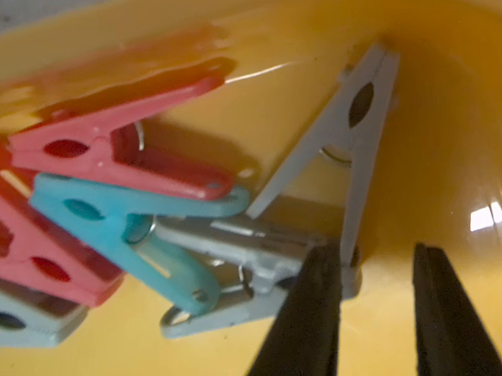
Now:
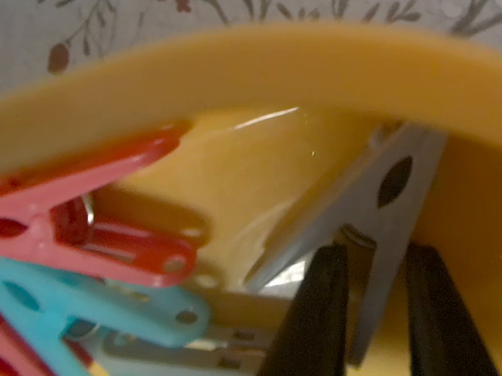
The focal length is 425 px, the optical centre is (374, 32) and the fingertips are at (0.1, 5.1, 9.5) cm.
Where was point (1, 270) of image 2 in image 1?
[57, 186]
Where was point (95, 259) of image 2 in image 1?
[148, 174]
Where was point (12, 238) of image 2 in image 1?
[73, 158]
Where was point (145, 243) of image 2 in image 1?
[188, 166]
